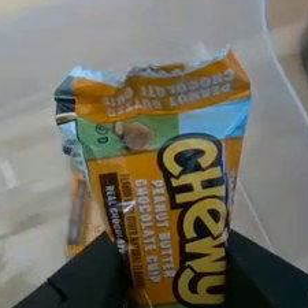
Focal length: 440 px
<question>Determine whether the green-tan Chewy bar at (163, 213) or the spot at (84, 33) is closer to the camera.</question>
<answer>The green-tan Chewy bar at (163, 213) is closest.</answer>
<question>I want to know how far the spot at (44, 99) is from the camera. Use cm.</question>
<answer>Approximately 18.4cm.</answer>
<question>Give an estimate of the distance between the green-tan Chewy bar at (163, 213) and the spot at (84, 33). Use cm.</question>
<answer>roughly 12.9cm</answer>
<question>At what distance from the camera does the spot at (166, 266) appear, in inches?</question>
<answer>Roughly 3.5in.</answer>
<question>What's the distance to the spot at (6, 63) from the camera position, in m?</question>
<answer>0.186m, roughly.</answer>
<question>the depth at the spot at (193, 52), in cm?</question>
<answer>19.9cm or so.</answer>
